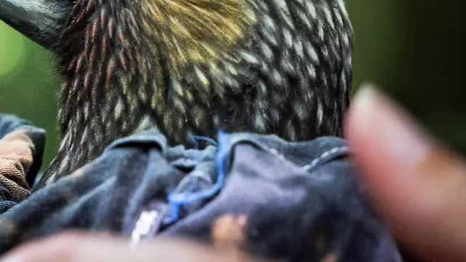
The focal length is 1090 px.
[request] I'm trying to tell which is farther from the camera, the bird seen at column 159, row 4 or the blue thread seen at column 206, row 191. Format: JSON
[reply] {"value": "bird"}
